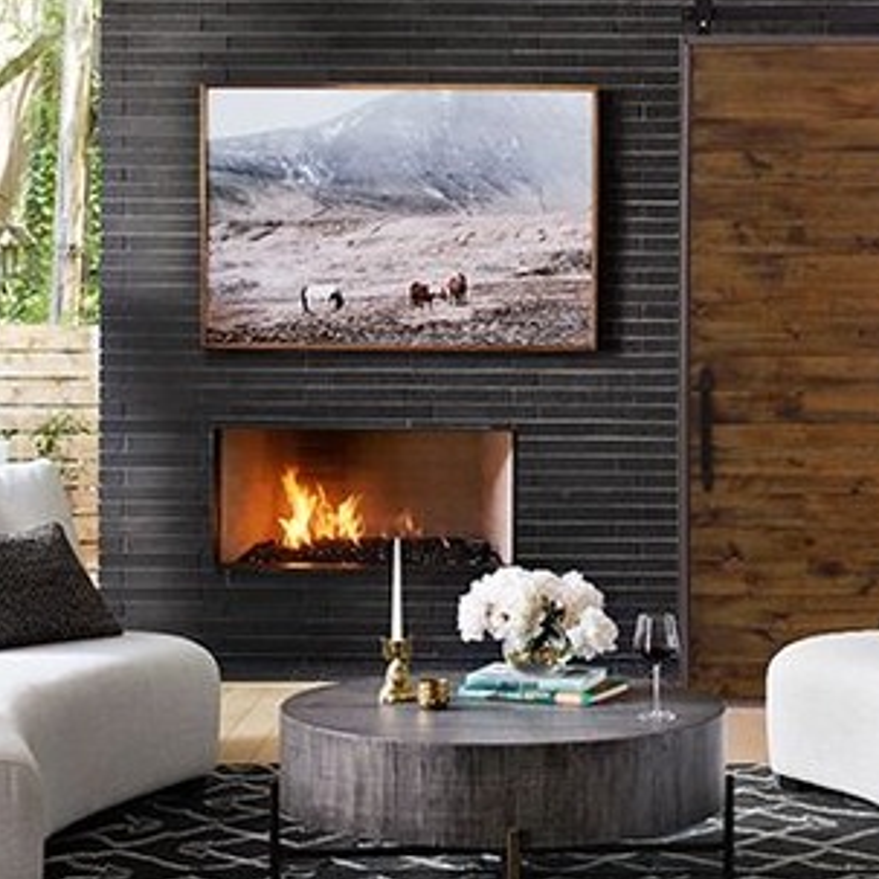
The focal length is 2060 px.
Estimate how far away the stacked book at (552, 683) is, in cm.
459.8
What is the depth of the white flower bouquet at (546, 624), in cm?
459.0
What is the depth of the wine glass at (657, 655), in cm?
425.4
